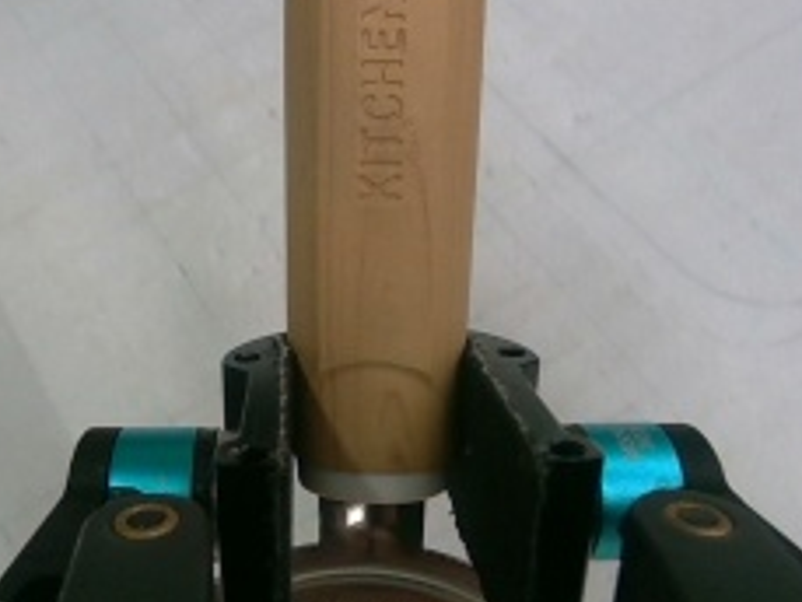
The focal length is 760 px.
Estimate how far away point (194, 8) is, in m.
0.24
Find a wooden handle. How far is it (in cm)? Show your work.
Pixel: (383, 8)
Endpoints: (288, 227), (471, 227)
Apparent size = 471 - 288 = 183 px
Actual size ~ 2.3 cm
Distance = focal length * actual size / apparent size = 760 * 2.3 / 183 = 9.6 cm
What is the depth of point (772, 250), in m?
0.19
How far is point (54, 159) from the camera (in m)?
0.22
